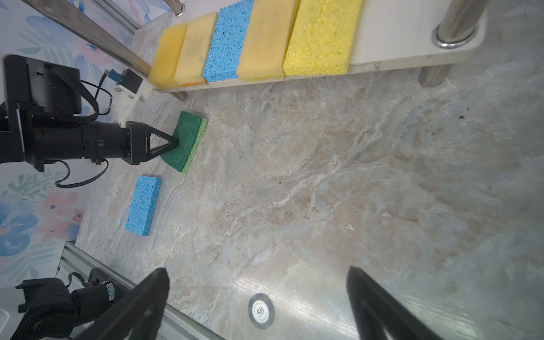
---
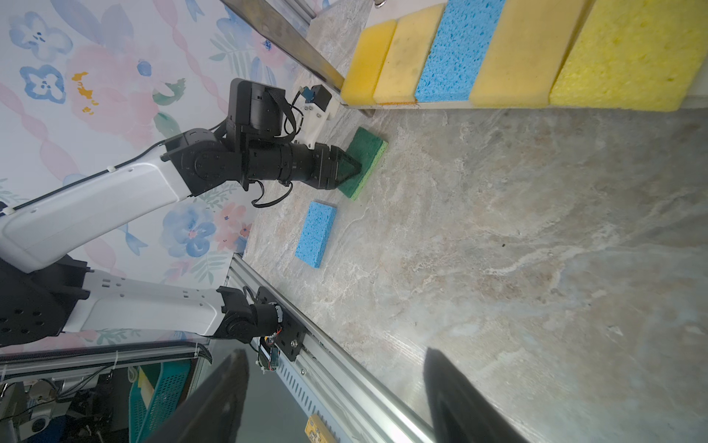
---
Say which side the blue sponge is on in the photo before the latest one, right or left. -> left
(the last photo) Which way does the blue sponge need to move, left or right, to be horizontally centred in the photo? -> left
